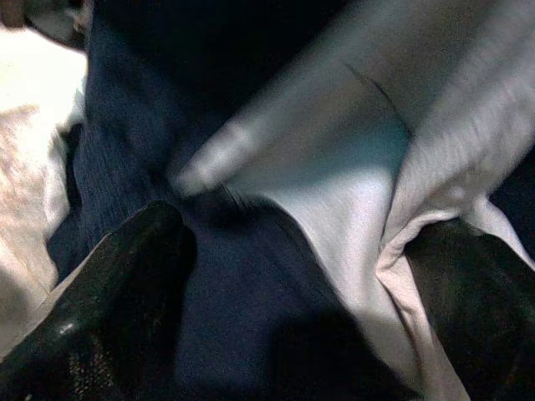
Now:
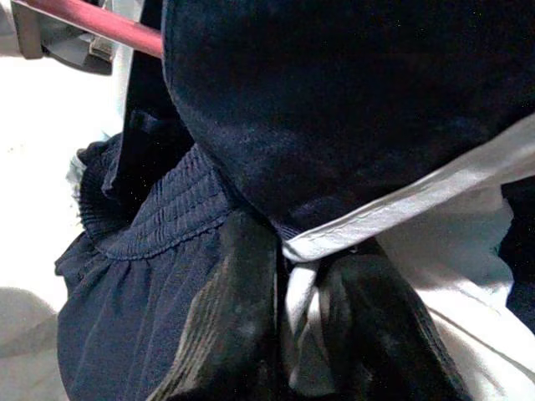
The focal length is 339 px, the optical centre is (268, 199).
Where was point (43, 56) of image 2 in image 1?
[26, 27]
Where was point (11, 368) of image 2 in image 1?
out of view
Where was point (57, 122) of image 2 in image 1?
[36, 96]
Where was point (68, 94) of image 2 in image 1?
[49, 69]
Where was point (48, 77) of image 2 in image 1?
[29, 49]
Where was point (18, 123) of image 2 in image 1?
out of view
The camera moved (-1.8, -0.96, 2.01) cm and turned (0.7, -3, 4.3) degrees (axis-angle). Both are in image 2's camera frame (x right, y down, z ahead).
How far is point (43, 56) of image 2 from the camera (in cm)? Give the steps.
Same point in image 1: (26, 27)
Lens distortion: small
Corrected for the turn = (26, 27) rotated by (-0.7, 3, -4.3) degrees = (42, 55)
Parallax in x = 42 − 43 = -1 px, too small to triangulate
Depth ≈ 90.0 cm
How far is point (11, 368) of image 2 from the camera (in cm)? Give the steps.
Same point in image 1: out of view, so can't triangulate
Depth ≈ 62.2 cm
